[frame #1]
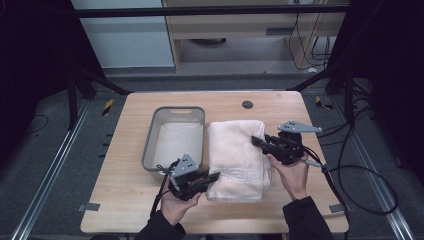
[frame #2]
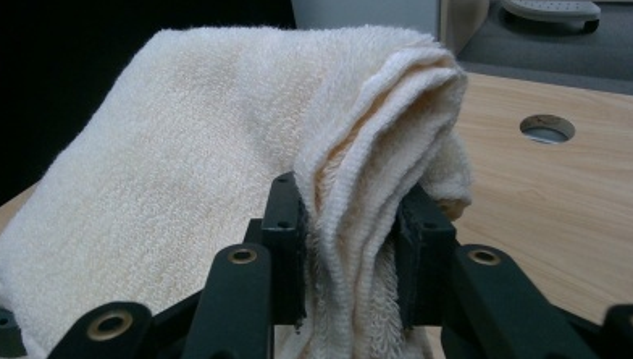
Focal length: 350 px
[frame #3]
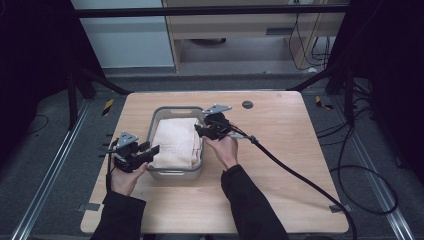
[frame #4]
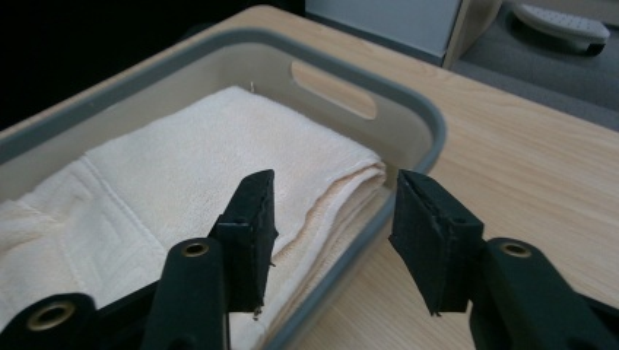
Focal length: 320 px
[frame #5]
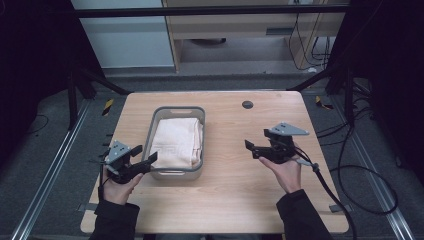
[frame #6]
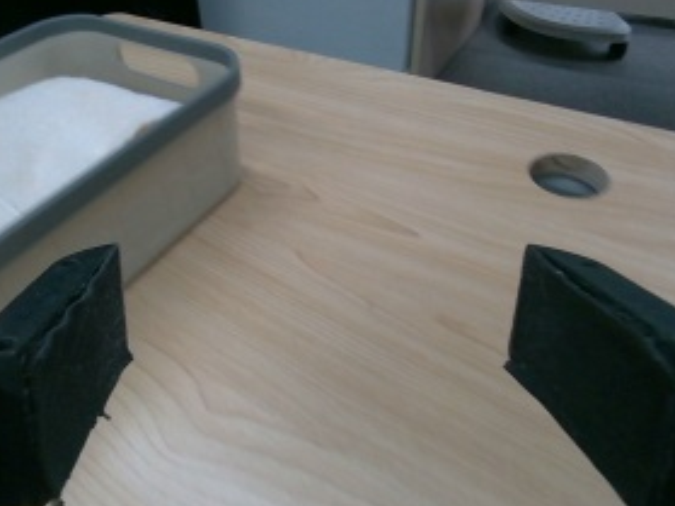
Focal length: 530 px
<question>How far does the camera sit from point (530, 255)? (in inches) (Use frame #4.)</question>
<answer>Roughly 2.5 inches</answer>
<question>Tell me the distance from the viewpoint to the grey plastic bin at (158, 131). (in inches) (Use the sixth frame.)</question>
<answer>Roughly 10.3 inches</answer>
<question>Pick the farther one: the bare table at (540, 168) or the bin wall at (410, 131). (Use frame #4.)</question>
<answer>The bare table</answer>
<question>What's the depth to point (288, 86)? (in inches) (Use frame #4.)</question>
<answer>Roughly 10.3 inches</answer>
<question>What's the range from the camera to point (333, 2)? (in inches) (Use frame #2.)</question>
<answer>Roughly 55.9 inches</answer>
